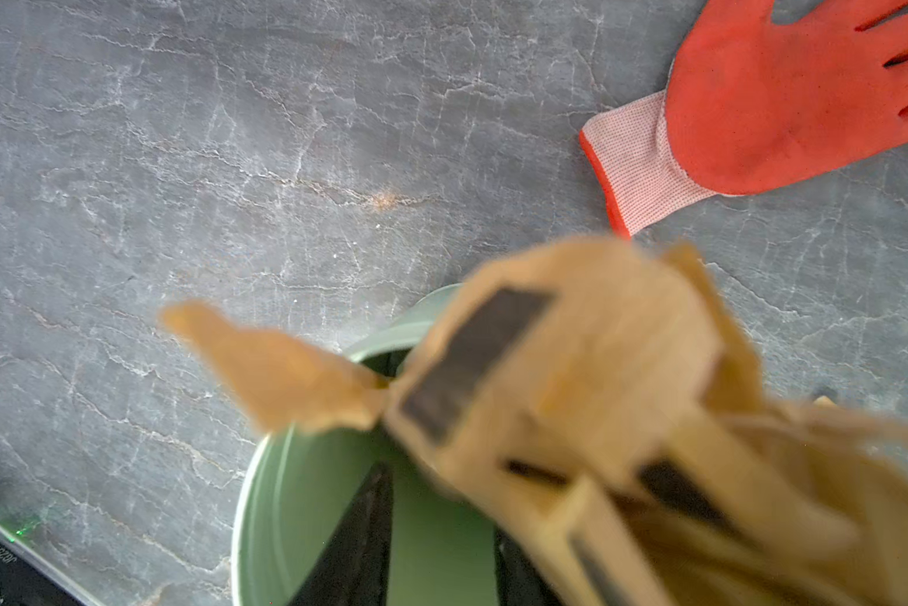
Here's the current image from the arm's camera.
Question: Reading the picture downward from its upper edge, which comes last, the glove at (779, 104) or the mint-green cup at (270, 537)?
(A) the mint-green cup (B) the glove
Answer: A

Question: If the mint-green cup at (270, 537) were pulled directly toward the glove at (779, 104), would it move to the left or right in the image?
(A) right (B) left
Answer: A

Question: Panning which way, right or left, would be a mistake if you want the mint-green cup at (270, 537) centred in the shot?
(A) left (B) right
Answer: B

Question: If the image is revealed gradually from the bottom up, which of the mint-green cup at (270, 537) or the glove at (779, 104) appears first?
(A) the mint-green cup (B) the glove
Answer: A

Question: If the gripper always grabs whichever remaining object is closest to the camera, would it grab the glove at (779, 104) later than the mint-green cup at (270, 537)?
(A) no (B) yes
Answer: B

